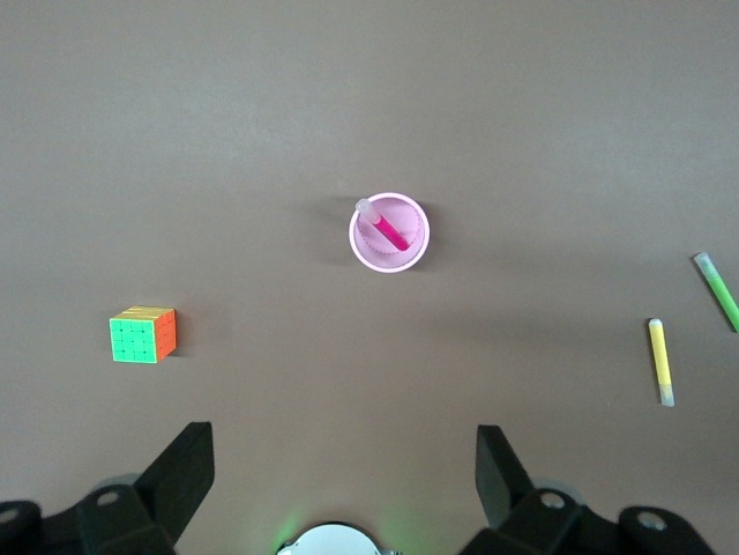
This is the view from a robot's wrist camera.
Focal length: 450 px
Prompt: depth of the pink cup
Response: 21.6 inches

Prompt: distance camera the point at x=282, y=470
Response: 27.0 inches

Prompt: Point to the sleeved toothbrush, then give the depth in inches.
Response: not visible

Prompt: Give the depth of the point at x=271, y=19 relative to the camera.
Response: 21.5 inches

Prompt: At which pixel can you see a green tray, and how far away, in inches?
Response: not found

